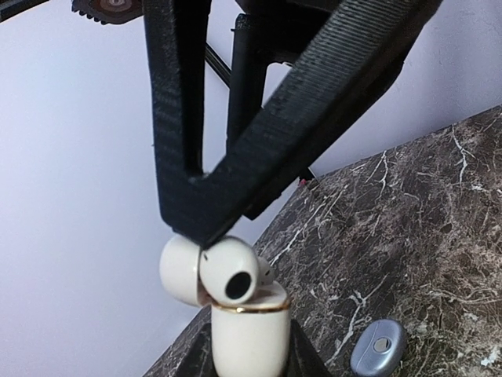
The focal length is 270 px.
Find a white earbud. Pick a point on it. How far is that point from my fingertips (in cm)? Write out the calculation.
Where the fingertips would meet: pixel (251, 332), depth ≈ 9.2 cm
White earbud: pixel (229, 269), depth ≈ 5.8 cm
Ahead = object depth − fingertip depth = 5.8 − 9.2 = -3.4 cm
Right of the fingertips ≈ -0.6 cm
Down from the fingertips ≈ -3.7 cm
Total distance = √(ahead² + right² + down²) = √((-3.4)² + (-0.6)² + (-3.7)²) = 5.1 cm
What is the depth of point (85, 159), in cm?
52.5
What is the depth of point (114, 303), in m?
0.483
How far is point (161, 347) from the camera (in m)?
0.502
